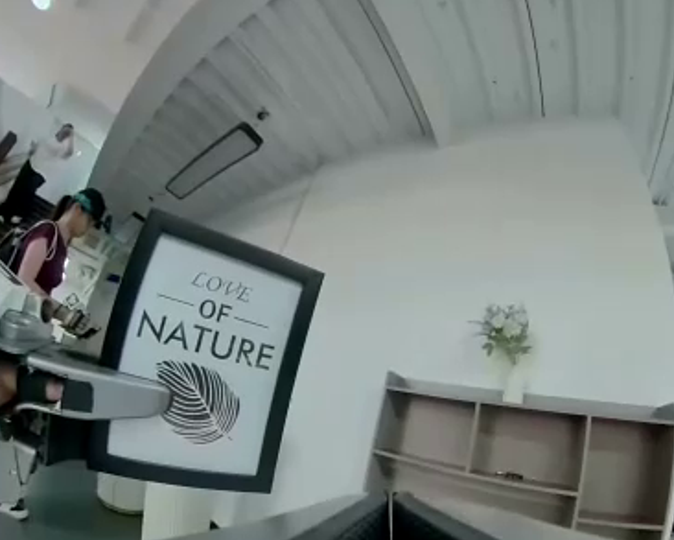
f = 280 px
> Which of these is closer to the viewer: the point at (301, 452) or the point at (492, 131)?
point at (301, 452)
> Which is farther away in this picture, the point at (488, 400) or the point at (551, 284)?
point at (551, 284)
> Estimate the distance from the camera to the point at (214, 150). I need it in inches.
76.9
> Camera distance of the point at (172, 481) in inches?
6.5
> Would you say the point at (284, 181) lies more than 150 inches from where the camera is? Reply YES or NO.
NO
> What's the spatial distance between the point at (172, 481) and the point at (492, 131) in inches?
77.4
